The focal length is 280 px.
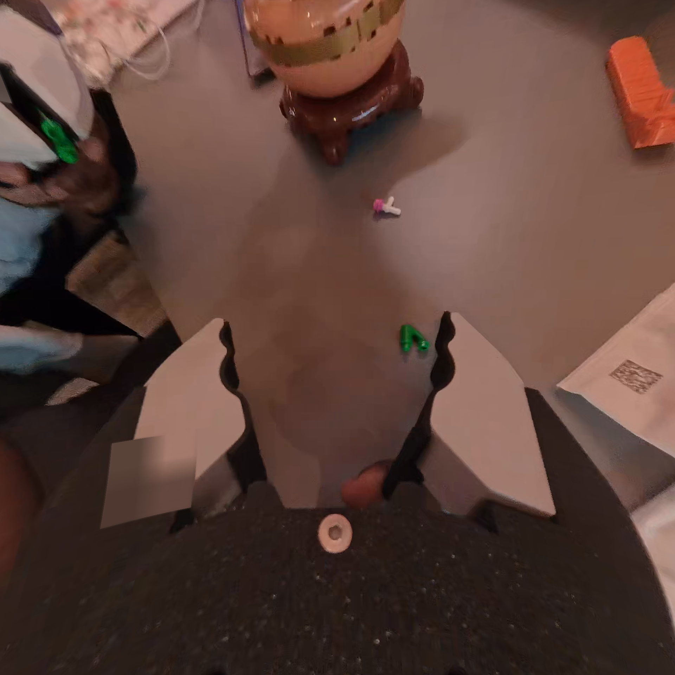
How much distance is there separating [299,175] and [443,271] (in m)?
0.119

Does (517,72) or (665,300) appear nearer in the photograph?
(665,300)

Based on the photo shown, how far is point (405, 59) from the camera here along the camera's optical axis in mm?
163

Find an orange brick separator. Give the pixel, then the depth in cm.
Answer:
(643, 95), 13.9 cm

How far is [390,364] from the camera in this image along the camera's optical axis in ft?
0.464

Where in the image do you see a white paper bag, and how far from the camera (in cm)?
(621,383), 10.9 cm

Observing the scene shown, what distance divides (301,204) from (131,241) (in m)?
0.138

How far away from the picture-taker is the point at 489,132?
0.534 ft

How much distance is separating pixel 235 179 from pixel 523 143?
0.183 m

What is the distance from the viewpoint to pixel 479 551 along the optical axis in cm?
4.7

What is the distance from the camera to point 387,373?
140 millimetres

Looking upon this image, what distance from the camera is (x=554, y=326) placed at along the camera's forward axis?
0.128 m

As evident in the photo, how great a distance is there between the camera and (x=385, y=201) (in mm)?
168

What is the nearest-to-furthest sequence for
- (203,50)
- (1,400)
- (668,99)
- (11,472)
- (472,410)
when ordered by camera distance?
(472,410), (668,99), (11,472), (203,50), (1,400)

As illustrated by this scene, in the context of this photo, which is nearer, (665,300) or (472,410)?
(472,410)

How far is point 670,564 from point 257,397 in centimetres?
16.9

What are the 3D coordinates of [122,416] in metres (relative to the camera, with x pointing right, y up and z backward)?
(-0.057, -0.021, -0.075)

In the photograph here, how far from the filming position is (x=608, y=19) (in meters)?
0.163

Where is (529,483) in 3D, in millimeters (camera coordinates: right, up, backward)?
(41, -31, -61)
